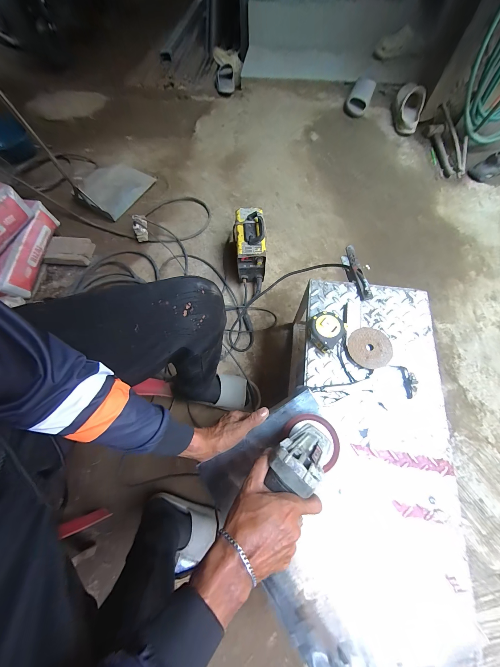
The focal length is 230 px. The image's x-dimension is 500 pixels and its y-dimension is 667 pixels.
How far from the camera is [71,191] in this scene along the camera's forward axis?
3.339 ft

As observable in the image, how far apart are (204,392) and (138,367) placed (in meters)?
0.353

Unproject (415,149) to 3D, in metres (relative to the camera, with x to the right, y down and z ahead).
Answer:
(0.861, -0.959, 1.217)

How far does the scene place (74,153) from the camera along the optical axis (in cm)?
112.1

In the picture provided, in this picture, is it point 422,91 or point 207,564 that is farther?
point 422,91

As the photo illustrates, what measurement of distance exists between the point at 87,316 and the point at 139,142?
1.341m

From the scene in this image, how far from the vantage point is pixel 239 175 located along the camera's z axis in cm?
121.8

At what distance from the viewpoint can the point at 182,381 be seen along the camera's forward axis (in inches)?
22.54

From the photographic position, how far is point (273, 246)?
3.318ft

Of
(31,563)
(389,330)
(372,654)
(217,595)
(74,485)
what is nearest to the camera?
(217,595)

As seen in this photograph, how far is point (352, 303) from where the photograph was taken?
0.586 m

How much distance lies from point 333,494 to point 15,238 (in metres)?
1.189

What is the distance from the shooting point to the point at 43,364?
0.269 m

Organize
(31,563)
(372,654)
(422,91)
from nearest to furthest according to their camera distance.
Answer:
1. (31,563)
2. (372,654)
3. (422,91)

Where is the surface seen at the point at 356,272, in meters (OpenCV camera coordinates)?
(0.280, -0.160, 0.613)

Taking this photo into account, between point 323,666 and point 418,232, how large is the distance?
136.0 centimetres

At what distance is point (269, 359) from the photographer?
0.850 metres

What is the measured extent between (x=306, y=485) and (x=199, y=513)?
503 millimetres

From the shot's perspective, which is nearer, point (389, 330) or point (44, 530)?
point (44, 530)

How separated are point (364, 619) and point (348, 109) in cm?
193.3

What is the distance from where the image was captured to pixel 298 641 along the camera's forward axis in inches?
14.85

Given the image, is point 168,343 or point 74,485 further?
point 74,485

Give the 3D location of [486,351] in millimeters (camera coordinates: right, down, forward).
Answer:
(864, 64, 853)
